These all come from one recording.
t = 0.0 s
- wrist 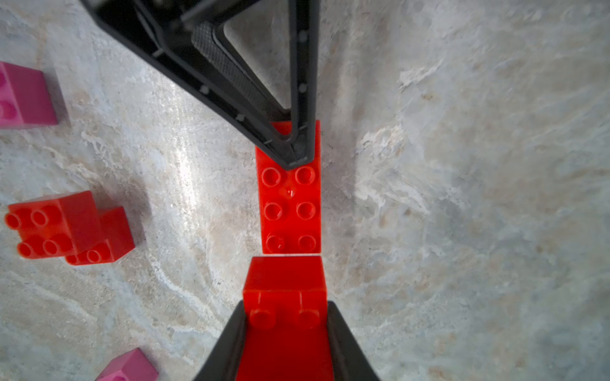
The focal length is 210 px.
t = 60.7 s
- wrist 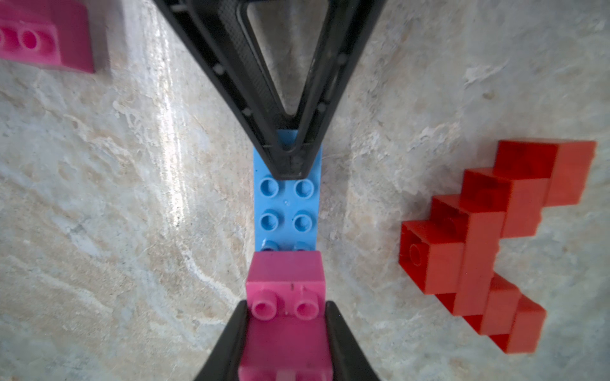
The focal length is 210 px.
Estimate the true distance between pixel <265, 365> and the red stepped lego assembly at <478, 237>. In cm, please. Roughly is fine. 13
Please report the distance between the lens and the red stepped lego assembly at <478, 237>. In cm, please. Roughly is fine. 12
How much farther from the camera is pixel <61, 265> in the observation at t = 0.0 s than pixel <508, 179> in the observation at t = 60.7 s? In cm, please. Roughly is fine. 6
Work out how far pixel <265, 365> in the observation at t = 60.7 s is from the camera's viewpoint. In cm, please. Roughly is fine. 7
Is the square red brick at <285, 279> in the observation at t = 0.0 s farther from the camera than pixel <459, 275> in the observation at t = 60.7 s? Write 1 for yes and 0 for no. 0
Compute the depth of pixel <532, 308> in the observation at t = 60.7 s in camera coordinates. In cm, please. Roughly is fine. 13
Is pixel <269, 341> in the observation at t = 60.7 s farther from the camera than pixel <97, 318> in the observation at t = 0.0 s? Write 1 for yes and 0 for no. 0
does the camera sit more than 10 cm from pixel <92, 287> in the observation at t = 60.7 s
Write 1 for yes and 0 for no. 1
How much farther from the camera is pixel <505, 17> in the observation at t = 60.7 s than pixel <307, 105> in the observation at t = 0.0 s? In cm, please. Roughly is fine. 4
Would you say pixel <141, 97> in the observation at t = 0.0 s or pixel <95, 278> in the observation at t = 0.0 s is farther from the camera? pixel <95, 278> in the observation at t = 0.0 s
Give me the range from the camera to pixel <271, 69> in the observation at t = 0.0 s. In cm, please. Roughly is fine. 13
